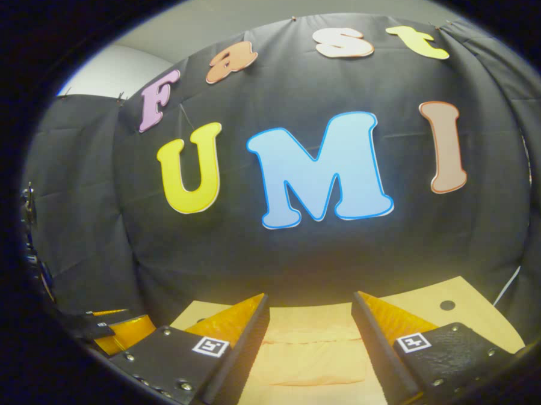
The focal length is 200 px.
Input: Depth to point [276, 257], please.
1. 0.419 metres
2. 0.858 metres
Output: 1
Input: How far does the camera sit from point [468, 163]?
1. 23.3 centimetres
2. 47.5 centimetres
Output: 1
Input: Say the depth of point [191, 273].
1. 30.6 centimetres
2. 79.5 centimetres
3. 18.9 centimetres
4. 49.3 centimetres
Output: 4
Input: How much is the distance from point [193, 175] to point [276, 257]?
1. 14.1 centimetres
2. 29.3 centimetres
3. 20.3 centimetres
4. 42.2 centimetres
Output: 2
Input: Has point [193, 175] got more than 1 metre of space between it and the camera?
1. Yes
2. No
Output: 2
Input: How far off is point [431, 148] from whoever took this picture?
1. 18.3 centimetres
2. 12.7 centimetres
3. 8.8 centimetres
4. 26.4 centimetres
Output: 4
